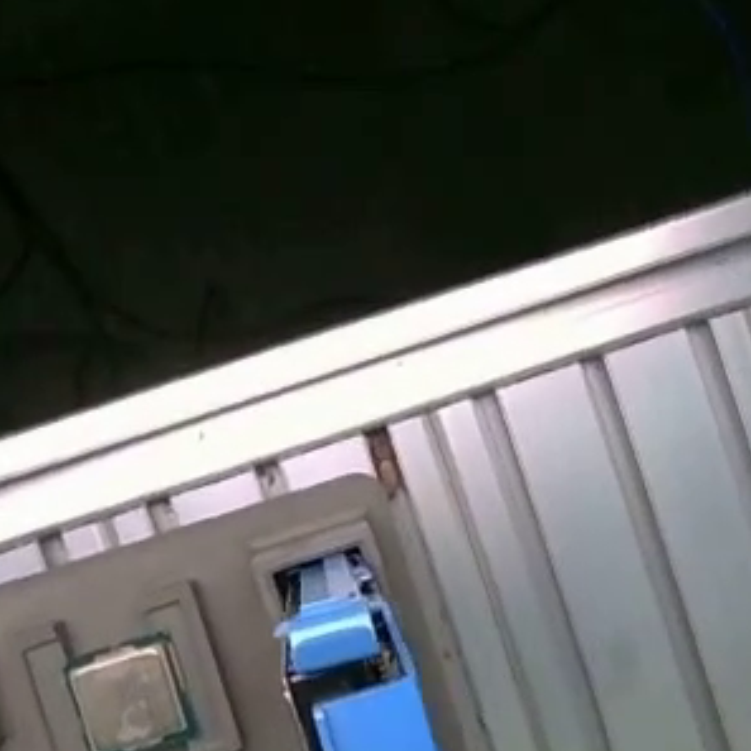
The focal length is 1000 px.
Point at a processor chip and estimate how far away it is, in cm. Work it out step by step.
Pixel: (125, 689)
Edge pixels: (114, 647), (144, 749)
Size in pixels = √((144 − 114)² + (749 − 647)²) = 106 px
Actual size ≈ 3.5 cm
Distance from the camera = focal length × actual size / size in pixels = 1000 × 3.5 / 106 = 33.0 cm
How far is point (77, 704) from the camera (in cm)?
32.9
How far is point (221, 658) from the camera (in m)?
0.338
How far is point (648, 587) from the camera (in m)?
0.351
